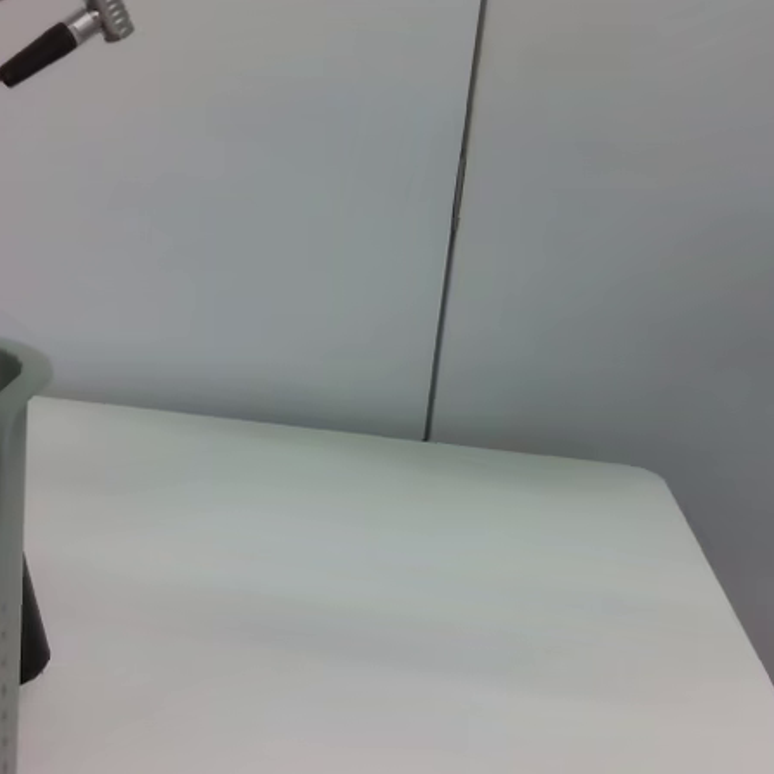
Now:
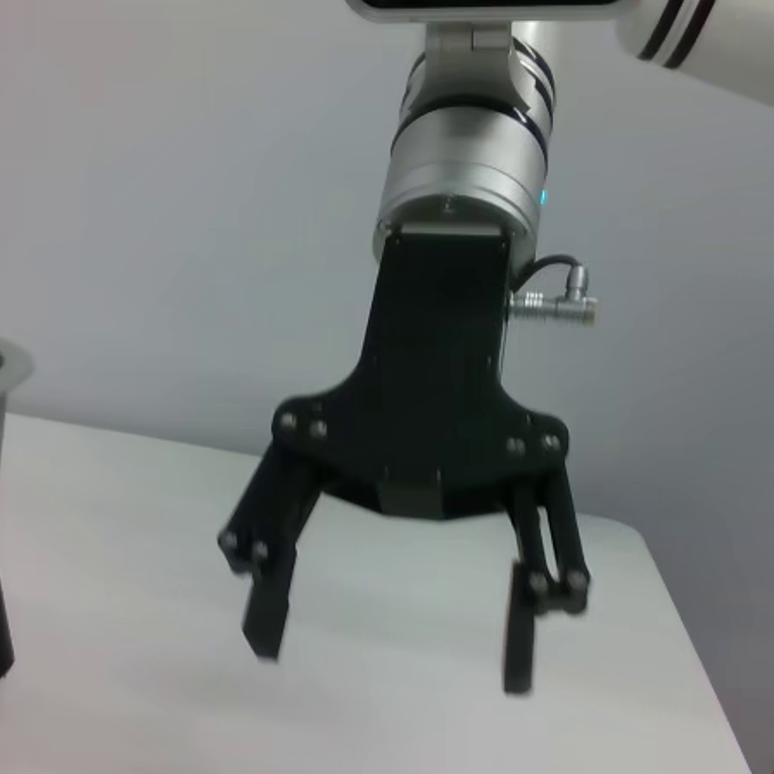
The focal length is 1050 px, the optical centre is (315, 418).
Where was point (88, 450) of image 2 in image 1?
[104, 428]
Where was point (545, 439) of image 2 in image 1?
moved
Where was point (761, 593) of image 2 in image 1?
out of view
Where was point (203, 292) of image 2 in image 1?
[207, 261]
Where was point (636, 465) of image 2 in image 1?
[656, 409]
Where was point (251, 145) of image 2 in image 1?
[247, 108]
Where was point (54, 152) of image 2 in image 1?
[47, 127]
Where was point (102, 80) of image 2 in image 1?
[91, 49]
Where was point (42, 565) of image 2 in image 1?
[68, 552]
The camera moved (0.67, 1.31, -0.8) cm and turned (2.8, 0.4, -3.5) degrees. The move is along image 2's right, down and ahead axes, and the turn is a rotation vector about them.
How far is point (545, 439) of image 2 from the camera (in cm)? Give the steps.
Match in image 1: it moved, so can't triangulate
Estimated depth ≈ 34.3 cm
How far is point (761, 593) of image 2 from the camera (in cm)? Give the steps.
Match in image 1: out of view, so can't triangulate
Estimated depth ≈ 90.6 cm
